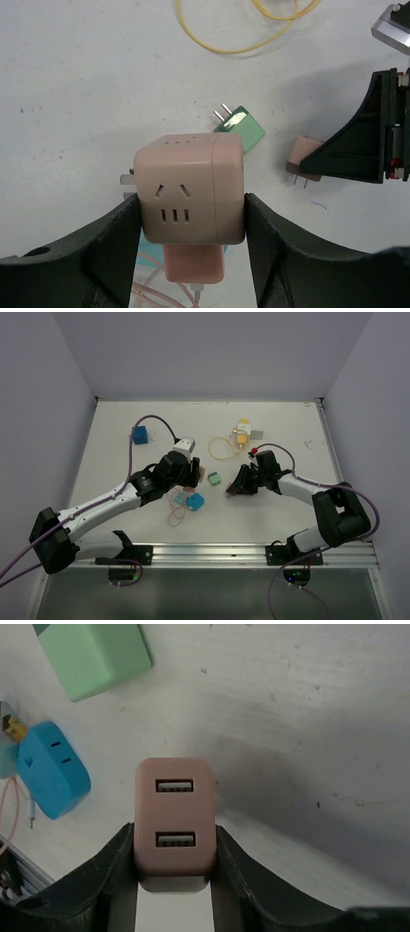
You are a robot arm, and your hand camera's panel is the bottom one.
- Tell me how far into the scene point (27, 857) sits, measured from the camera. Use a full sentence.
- Point (27, 857) has a depth from the camera of 40.4 cm.
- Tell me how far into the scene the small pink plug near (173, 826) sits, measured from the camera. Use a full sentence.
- The small pink plug near (173, 826) has a depth from the camera of 11.7 cm.
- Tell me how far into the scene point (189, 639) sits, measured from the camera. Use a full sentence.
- Point (189, 639) has a depth from the camera of 14.3 cm.
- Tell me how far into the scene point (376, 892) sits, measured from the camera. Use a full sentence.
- Point (376, 892) has a depth from the camera of 13.9 cm.
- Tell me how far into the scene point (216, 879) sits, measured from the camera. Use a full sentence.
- Point (216, 879) has a depth from the camera of 8.9 cm.
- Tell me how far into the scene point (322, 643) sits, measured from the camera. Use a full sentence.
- Point (322, 643) has a depth from the camera of 11.4 cm.
